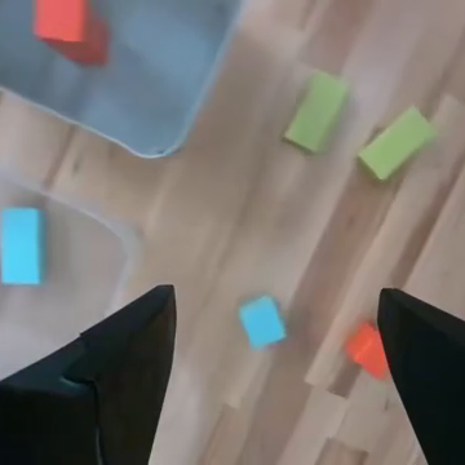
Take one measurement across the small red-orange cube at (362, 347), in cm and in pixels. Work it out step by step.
Real size ~ 4.3 cm
Endpoints: (357, 324), (369, 374)
Apparent size = sqrt((369 - 357)**2 + (374 - 324)**2) = 51 px
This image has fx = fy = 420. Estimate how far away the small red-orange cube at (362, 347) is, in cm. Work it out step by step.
Depth = focal length * real size / apparent size = 420 * 4.3 / 51 = 35.4 cm
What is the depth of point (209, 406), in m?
0.37
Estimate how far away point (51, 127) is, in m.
0.34
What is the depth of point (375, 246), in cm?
35.9
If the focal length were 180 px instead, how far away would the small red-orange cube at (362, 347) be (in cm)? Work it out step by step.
Depth = focal length * real size / apparent size = 180 * 4.3 / 51 = 15.2 cm
